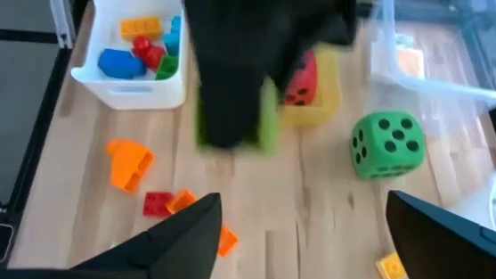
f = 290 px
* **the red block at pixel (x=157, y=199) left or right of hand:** left
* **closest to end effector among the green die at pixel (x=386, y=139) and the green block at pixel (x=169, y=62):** green die
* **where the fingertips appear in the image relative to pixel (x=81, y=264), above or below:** above
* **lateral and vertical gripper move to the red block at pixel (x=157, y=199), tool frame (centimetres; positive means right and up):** -18, -13
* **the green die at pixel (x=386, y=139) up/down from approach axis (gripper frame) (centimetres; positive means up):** -6
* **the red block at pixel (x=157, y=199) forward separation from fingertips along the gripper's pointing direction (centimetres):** 24
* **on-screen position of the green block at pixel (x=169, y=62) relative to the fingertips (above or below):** above
